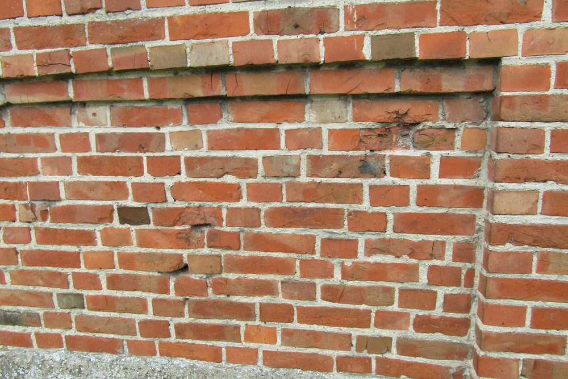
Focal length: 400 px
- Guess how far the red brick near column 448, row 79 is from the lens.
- 40.0 inches
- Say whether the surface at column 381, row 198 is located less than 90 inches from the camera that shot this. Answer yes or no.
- yes
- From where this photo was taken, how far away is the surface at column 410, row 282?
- 44.4 inches
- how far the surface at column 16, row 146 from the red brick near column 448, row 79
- 49.2 inches
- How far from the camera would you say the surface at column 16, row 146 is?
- 47.3 inches
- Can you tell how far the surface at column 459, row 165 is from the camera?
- 41.8 inches
